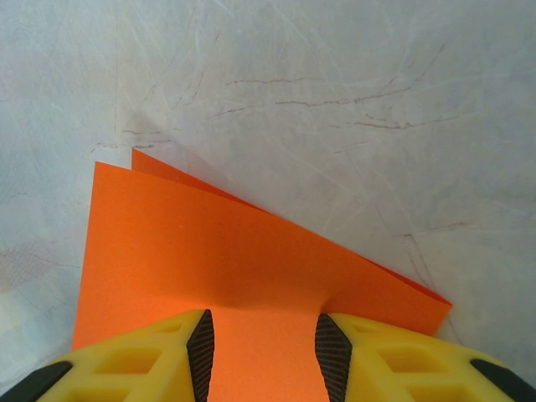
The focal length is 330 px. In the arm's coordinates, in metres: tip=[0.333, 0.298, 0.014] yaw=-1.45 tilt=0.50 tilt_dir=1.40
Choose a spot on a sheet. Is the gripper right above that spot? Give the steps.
Sheet: pixel (210, 252)
Where the gripper would land: (276, 317)
Error right in the image: about -0.022 m
Error up in the image: about 0.016 m
Image right, in the arm's axes = (cos(yaw), sin(yaw)) = (cos(-1.45), sin(-1.45)) = (0.121, -0.993)
Image up, in the arm's axes = (-sin(yaw), cos(yaw)) = (0.993, 0.121)
Move = error right * image right + error up * image up = -0.022 * (0.121, -0.993) + 0.016 * (0.993, 0.121) = (0.013, 0.024) m
Target = tip + move = (0.333, 0.298) + (0.013, 0.024) = (0.346, 0.322) m
Distance to move = sqrt(0.013^2 + 0.024^2) = 0.027 m
Lined up (within 0.02 m)? 0.027 >= 0.02, so no
